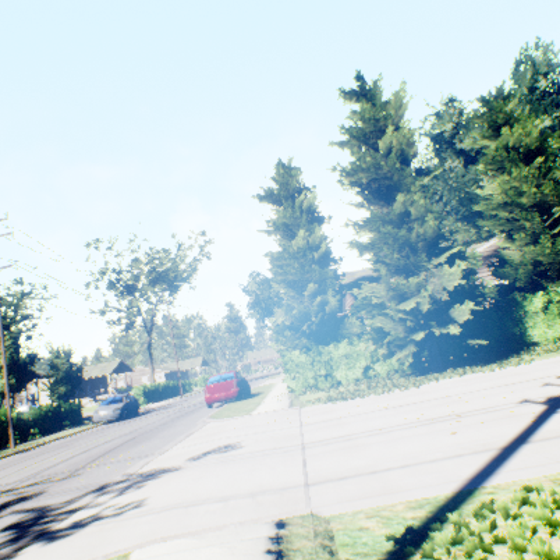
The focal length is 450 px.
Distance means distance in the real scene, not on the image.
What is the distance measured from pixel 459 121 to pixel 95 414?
69138mm

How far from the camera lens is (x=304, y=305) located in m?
23.1

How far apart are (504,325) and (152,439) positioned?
1547 cm

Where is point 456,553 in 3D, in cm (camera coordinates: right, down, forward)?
(121, 190, 312)

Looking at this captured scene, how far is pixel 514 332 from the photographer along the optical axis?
20.0 m

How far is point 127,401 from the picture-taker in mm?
28266

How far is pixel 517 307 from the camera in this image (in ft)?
66.2

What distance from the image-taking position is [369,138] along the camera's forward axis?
1849 cm

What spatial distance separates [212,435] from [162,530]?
6931mm

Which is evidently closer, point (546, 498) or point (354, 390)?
point (546, 498)

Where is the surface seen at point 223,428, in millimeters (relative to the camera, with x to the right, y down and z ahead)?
(-1614, 4199, 12395)

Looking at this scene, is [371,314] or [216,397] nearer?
[371,314]

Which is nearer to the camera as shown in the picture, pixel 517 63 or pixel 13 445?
pixel 13 445

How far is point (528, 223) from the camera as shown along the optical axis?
20.8 m

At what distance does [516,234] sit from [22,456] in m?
23.0

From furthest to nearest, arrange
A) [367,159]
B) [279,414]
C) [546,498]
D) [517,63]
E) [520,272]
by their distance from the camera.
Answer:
[517,63] > [520,272] > [367,159] > [279,414] > [546,498]

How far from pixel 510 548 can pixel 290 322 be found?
1997cm

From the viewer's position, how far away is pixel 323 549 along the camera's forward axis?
343 cm

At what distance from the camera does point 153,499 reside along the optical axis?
5.94m

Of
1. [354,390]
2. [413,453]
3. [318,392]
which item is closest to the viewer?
[413,453]

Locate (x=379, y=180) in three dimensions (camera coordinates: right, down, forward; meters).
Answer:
(3.79, -3.81, 17.54)

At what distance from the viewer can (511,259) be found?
2126 cm

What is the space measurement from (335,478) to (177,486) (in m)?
2.39
